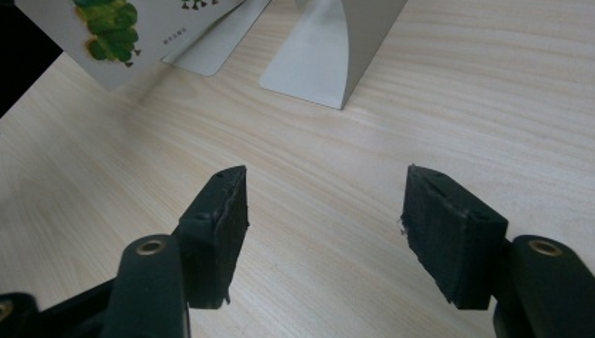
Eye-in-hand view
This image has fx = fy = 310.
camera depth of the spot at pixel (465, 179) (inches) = 7
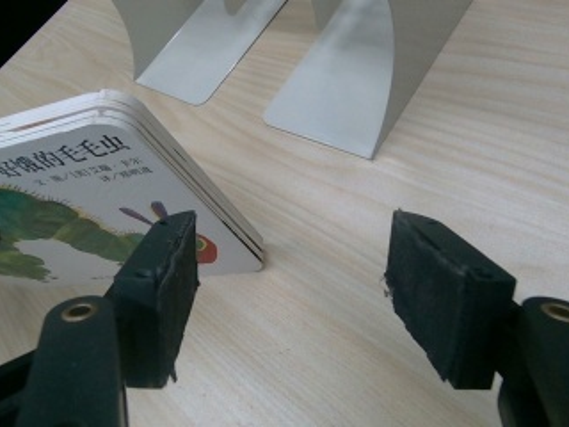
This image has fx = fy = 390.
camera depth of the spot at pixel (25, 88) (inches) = 15
